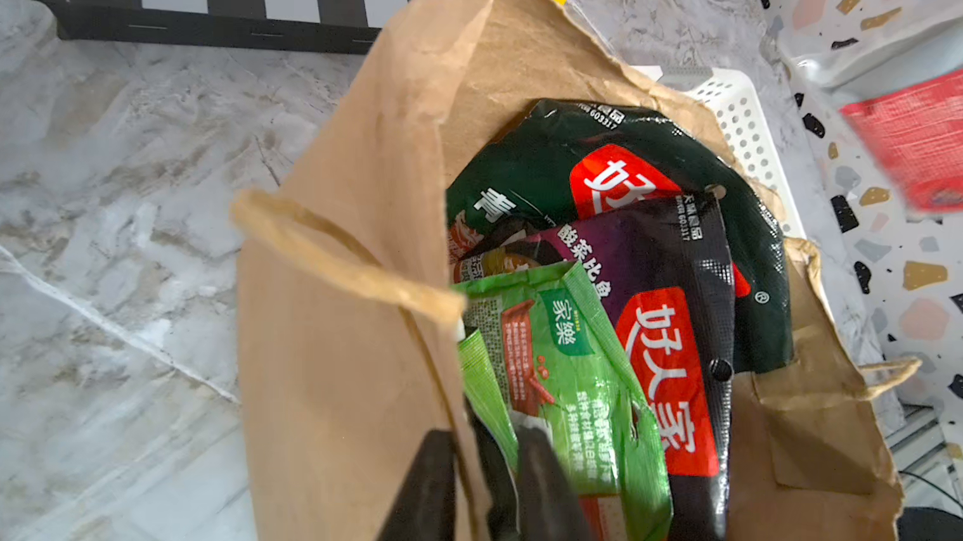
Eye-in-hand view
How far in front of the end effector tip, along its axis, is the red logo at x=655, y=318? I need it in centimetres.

about 9.5cm

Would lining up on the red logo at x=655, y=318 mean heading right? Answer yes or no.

yes

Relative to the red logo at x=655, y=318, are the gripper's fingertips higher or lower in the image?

lower

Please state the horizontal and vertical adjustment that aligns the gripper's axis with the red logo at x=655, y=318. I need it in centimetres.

right by 7.8cm, down by 4.7cm

